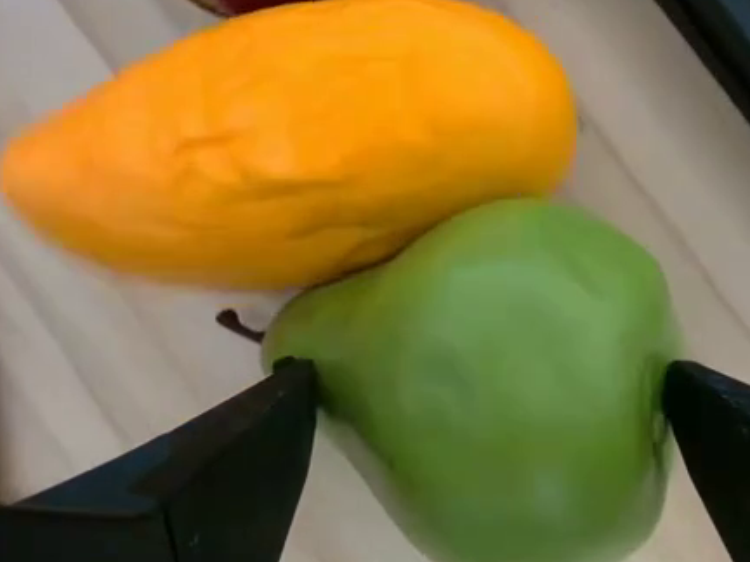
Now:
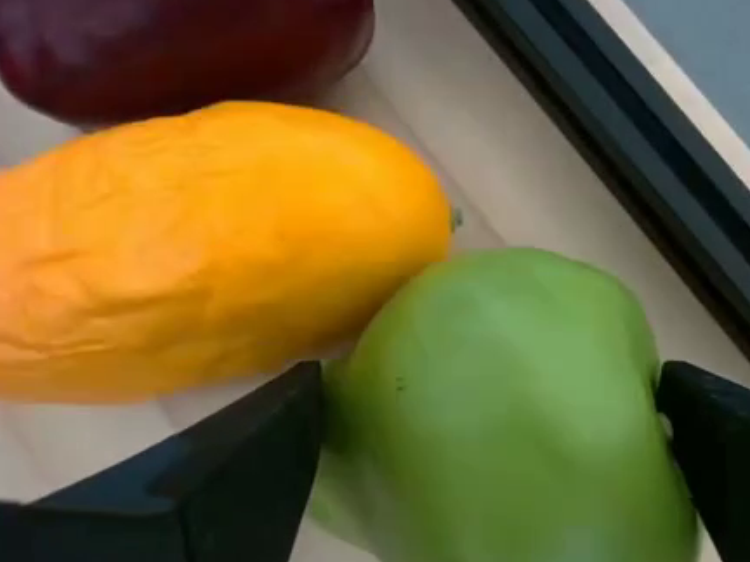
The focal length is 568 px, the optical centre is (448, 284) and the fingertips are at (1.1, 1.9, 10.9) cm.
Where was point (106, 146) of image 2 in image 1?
[255, 29]
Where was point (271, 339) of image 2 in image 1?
[406, 230]
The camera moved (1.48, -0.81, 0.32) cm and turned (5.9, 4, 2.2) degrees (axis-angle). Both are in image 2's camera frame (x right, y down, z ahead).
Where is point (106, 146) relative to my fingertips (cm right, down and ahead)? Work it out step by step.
Match in image 1: (255, 29)
Lens distortion: small
With the camera's turn undone = (255, 29) rotated by (-5.9, -4, -2.2) degrees = (210, 99)
Shift in x = 210 − 106 = 104 px
Pixels from centre = 210 − 448 = -238 px
Depth = (focal length × move right − pixels from centre × move ahead) / shift = (568 × 1.48 − (-238) × 0.32) / 104 = (840.64 − (-76.16)) / 104 = 916.8 / 104 = 8.8 cm
Right of the camera = (x − centre x) × depth / focal length = (106 − 448) × 8.8 / 568 = -5.3 cm
Down from the camera = (y − centre y) × depth / focal length = (146 − 284) × 8.8 / 568 = -2.1 cm
From the fingertips = (right, down, depth) − fingertips = (-5.3, -2.1, 8.8) − (1.1, 1.9, 10.9) = (-6.4, -4.0, -2.1) cm
Is that point where the fingertips would close? no
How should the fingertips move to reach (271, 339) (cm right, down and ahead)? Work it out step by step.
Match in image 1: (406, 230)
Lens distortion: small
With the camera's turn undone = (406, 230) rotated by (-5.9, -4, -2.2) degrees = (365, 291)
Shift in x = 365 − 271 = 94 px
Pixels from centre = 365 − 448 = -83 px
Depth = (focal length × move right − pixels from centre × move ahead) / shift = (568 × 1.48 − (-83) × 0.32) / 94 = (840.64 − (-26.56)) / 94 = 867.2 / 94 = 9.2 cm
Right of the camera = (x − centre x) × depth / focal length = (271 − 448) × 9.2 / 568 = -2.9 cm
Down from the camera = (y − centre y) × depth / focal length = (339 − 284) × 9.2 / 568 = 0.9 cm
From the fingertips = (right, down, depth) − fingertips = (-2.9, 0.9, 9.2) − (1.1, 1.9, 10.9) = (-4.0, -1.0, -1.7) cm
Is that point where the fingertips would close? maybe
